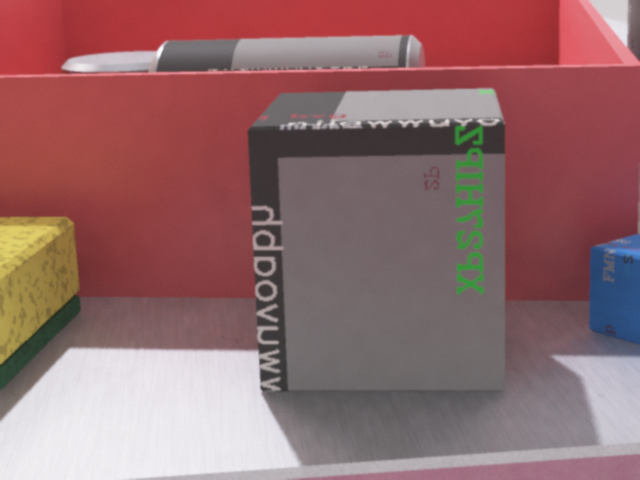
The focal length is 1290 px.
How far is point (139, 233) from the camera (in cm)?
42.9
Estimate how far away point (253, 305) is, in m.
0.42
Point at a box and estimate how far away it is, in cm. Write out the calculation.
Location: (380, 241)
Endpoints: (253, 239), (504, 239)
Size in the image = 504 − 253 = 251 px
Physical size ≈ 6.4 cm
Distance from the camera = focal length × physical size / size in the image = 1290 × 6.4 / 251 = 32.9 cm
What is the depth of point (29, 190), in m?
0.43
